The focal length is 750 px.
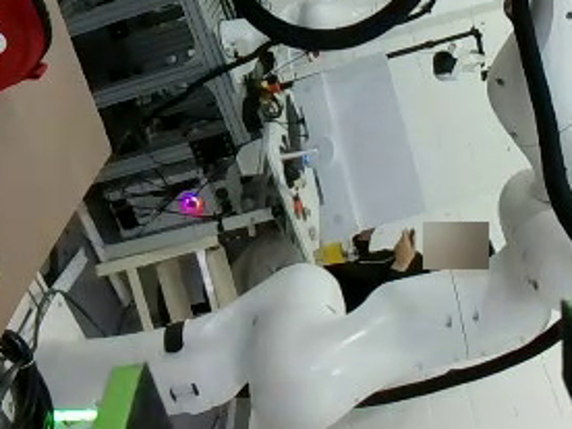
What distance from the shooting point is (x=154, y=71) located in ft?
7.978

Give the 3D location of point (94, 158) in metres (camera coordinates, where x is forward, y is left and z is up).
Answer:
(0.907, 0.237, 0.066)

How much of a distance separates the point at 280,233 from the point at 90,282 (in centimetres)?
72.8

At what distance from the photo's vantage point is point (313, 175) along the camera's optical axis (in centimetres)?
252.3

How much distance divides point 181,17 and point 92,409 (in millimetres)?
1766

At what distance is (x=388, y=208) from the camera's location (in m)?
2.543

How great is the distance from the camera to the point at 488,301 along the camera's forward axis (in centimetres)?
79.9

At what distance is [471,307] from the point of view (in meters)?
0.806

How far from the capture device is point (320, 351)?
81.6 cm

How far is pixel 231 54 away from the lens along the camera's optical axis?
7.840ft

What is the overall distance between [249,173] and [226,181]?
0.089 metres

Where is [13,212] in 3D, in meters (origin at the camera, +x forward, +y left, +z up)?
(0.688, 0.260, -0.002)

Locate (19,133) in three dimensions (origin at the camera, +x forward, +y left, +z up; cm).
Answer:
(73.4, 27.3, 7.8)

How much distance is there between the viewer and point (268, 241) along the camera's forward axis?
9.340 feet

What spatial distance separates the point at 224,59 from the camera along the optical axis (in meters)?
2.354

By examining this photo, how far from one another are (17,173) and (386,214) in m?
1.939

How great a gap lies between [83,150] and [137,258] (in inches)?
70.16

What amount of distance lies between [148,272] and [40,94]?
2194 mm
